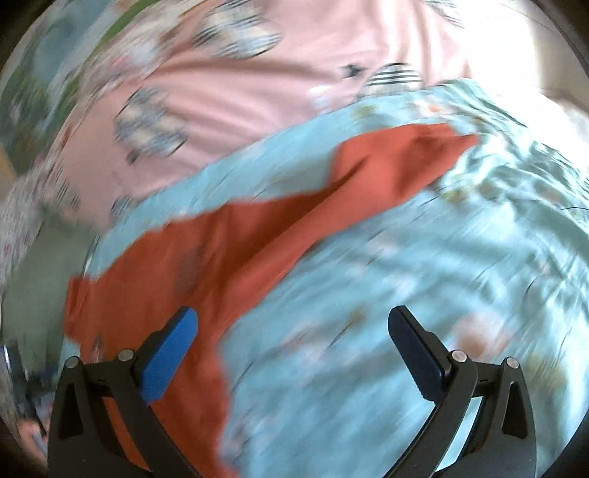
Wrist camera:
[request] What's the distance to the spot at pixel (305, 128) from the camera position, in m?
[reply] About 0.411 m
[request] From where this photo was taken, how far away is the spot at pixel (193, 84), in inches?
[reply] About 14.6 in
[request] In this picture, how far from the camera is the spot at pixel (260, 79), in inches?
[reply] About 15.1 in
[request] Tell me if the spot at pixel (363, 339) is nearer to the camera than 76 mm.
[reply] No
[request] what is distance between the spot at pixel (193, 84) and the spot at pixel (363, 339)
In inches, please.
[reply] About 21.4 in
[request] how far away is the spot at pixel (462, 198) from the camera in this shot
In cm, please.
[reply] About 19.0 cm
